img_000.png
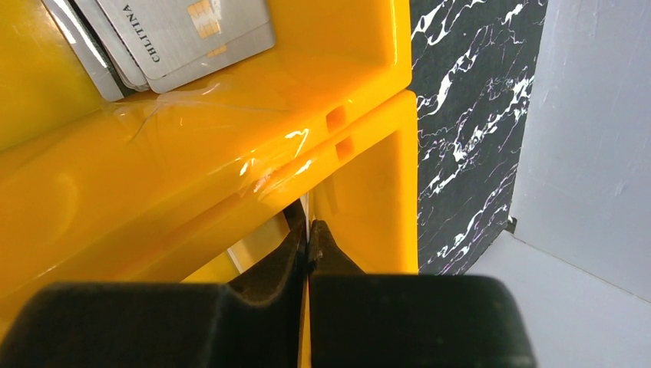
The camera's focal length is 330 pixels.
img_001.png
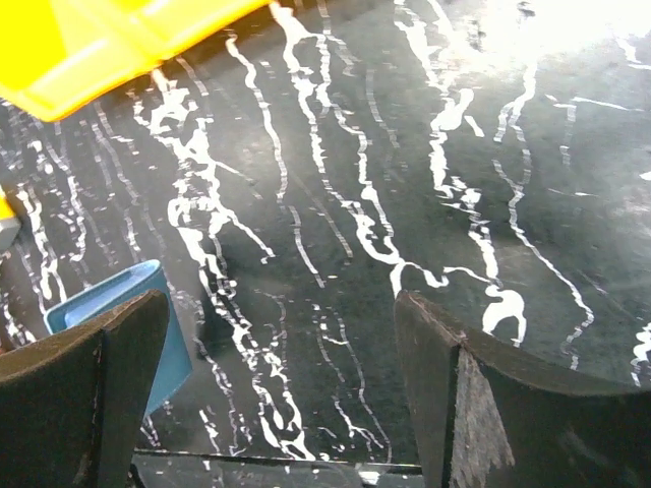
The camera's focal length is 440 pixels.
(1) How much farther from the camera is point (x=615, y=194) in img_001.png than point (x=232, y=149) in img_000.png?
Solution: 11.4 centimeters
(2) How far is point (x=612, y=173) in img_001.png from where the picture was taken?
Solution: 19.5 centimeters
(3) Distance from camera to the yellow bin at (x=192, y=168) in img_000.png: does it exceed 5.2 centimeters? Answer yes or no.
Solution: yes
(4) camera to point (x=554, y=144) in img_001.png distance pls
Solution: 20.1 centimeters
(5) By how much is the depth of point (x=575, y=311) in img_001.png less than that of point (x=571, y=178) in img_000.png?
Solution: 22.5 centimeters
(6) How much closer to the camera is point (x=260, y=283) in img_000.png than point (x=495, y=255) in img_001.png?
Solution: 14.9 centimeters
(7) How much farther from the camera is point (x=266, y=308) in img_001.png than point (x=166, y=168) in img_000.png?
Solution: 22.2 centimeters
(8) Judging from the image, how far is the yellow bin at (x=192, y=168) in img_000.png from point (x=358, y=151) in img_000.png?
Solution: 4.9 centimeters
